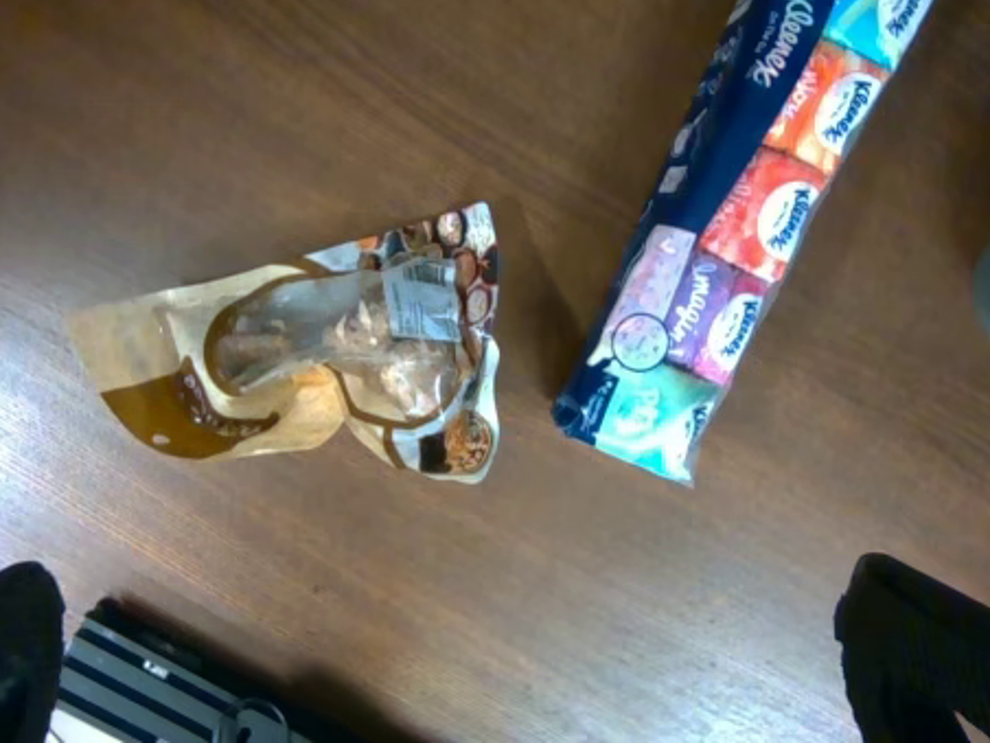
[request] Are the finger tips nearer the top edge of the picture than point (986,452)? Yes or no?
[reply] no
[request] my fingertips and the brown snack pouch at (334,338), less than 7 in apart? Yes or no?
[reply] no
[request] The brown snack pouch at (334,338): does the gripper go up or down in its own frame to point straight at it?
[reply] down
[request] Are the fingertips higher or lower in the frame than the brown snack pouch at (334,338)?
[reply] lower
